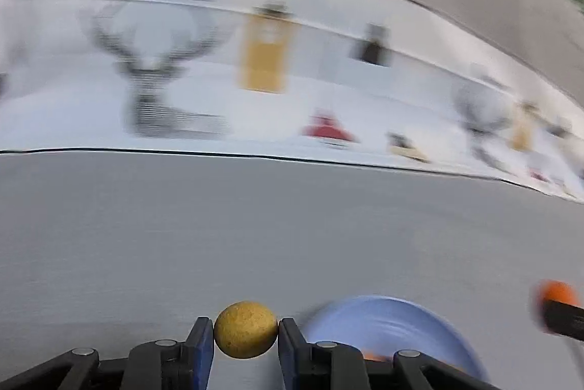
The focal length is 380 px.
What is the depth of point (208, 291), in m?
0.307
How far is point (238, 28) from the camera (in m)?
0.455
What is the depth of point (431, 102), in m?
0.573
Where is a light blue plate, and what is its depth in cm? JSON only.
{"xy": [381, 326], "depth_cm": 31.3}
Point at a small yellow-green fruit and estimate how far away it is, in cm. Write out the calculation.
Location: (246, 328)
Edge pixels: (245, 301), (245, 358)
Size in the image = 358 - 301 = 57 px
Real size ~ 2.3 cm
Depth = focal length * real size / size in the image = 380 * 2.3 / 57 = 15.3 cm
